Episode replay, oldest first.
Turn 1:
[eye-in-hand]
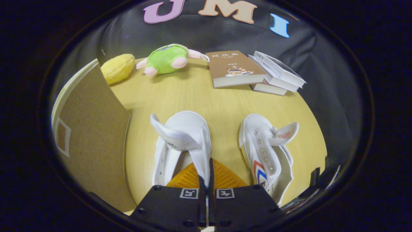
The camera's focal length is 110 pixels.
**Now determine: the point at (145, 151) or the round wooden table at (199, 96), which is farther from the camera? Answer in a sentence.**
Of the point at (145, 151) and the round wooden table at (199, 96), the camera is farther from the round wooden table at (199, 96).

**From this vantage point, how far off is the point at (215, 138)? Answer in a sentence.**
Measured from the camera, the point at (215, 138) is 21 cm away.

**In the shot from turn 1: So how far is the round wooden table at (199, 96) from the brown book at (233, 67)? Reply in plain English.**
Straight-line distance, the round wooden table at (199, 96) to the brown book at (233, 67): 16 cm.

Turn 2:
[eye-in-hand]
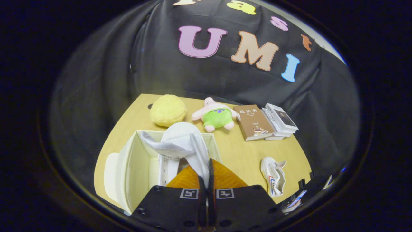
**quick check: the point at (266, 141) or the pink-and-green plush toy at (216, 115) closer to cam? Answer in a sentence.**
Comparing how far the point at (266, 141) and the pink-and-green plush toy at (216, 115) are from the camera, the nearer is the pink-and-green plush toy at (216, 115).

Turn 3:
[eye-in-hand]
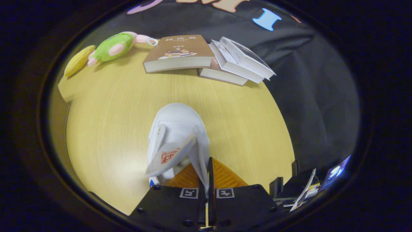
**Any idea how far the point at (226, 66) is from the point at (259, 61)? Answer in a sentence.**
The direct distance between the point at (226, 66) and the point at (259, 61) works out to 14 cm.

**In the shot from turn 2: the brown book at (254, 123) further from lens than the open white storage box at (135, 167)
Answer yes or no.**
Yes

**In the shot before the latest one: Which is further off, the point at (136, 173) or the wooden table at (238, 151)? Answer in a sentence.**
When the point at (136, 173) and the wooden table at (238, 151) are compared by camera distance, the farther is the wooden table at (238, 151).

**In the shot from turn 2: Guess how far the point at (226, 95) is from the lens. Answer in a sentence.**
Along the camera's viewing axis, the point at (226, 95) is 89 cm out.

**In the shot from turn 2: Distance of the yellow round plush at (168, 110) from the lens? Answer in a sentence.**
Relative to the camera, the yellow round plush at (168, 110) sits at a depth of 42 cm.

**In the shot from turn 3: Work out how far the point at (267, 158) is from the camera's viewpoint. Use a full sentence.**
The camera's distance to the point at (267, 158) comes out to 24 cm.

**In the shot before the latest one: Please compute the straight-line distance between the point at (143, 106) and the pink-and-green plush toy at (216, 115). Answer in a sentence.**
The straight-line distance between the point at (143, 106) and the pink-and-green plush toy at (216, 115) is 45 cm.

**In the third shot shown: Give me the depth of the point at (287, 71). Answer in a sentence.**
The camera sees the point at (287, 71) at a depth of 59 cm.

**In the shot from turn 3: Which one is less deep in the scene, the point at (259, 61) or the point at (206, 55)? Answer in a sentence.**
Between the point at (259, 61) and the point at (206, 55), the one that comes first in depth is the point at (206, 55).

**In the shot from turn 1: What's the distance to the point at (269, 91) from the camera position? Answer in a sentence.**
The point at (269, 91) appears at a camera distance of 33 cm.

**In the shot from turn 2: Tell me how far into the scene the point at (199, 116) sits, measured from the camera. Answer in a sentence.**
From the lens, the point at (199, 116) is about 49 cm away.

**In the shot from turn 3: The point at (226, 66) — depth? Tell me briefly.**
The point at (226, 66) is at a depth of 26 cm.

